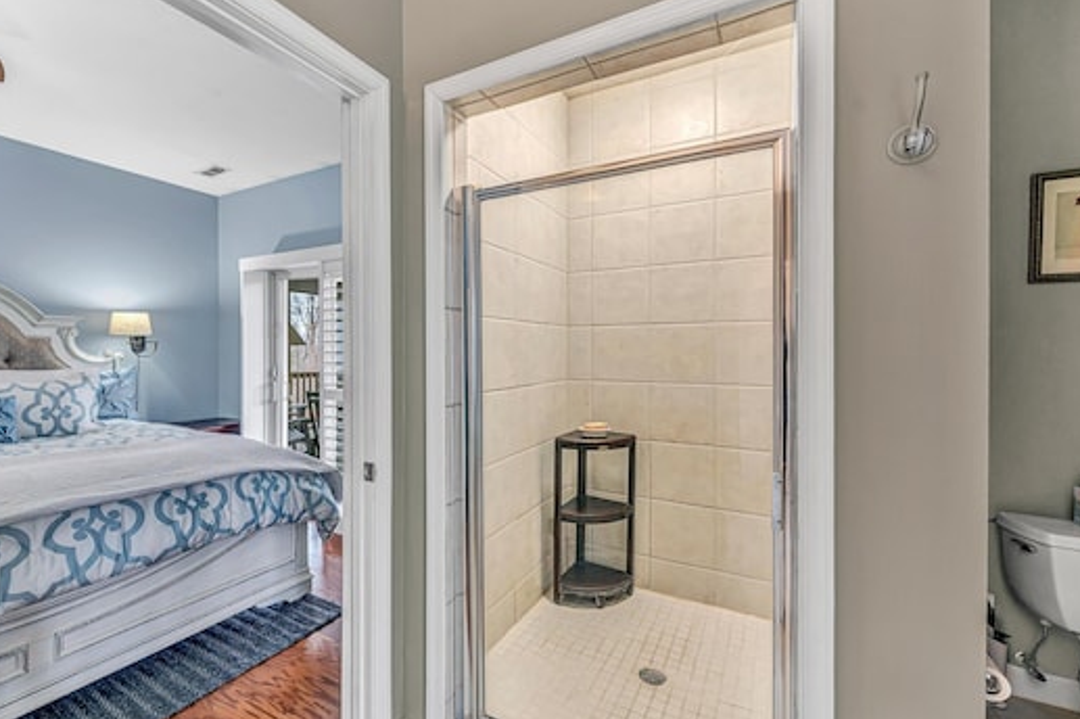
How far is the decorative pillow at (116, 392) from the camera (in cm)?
387.1
